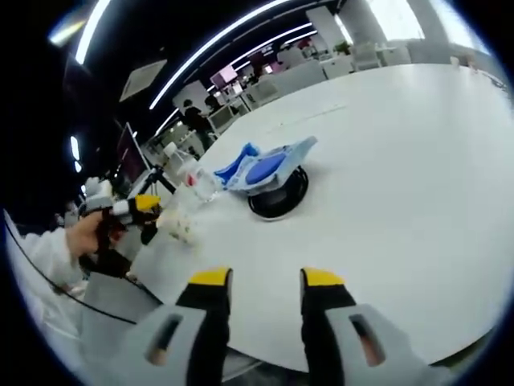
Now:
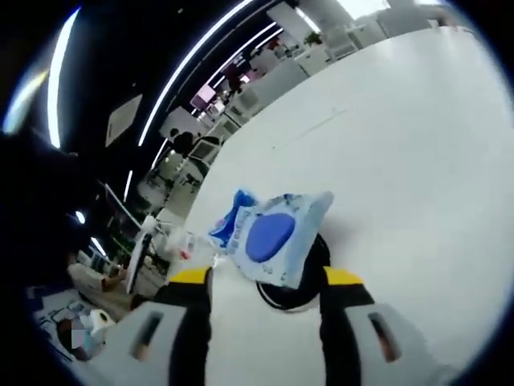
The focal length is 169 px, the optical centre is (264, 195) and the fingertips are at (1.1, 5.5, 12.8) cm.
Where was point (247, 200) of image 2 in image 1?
[252, 152]
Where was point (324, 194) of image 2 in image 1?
[309, 137]
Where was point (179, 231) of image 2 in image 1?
[193, 160]
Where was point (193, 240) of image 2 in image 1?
[202, 171]
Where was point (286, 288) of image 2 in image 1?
[272, 192]
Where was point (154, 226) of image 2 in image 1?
[174, 151]
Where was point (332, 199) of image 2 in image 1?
[315, 141]
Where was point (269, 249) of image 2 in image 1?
[263, 172]
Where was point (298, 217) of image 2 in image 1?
[289, 153]
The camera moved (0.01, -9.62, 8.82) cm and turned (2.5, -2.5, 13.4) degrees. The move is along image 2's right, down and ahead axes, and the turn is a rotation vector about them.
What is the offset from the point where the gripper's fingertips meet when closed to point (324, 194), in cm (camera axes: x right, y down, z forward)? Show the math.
Match in image 1: (309, 137)
Lens distortion: too large to triangulate
Estimated depth: about 16.7 cm
Right of the camera: about 6.2 cm
Down from the camera: about -0.1 cm
Offset = (right, down, depth) - fingertips = (6.2, -0.1, 16.7) - (1.1, 5.5, 12.8) = (5.1, -5.6, 3.9) cm
Between the fingers? no
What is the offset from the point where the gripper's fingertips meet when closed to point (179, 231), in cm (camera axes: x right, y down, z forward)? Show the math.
Match in image 1: (193, 160)
Lens distortion: too large to triangulate
Estimated depth: about 29.7 cm
Right of the camera: about -16.7 cm
Down from the camera: about 7.1 cm
Offset = (right, down, depth) - fingertips = (-16.7, 7.1, 29.7) - (1.1, 5.5, 12.8) = (-17.8, 1.6, 16.9) cm
Between the fingers? no
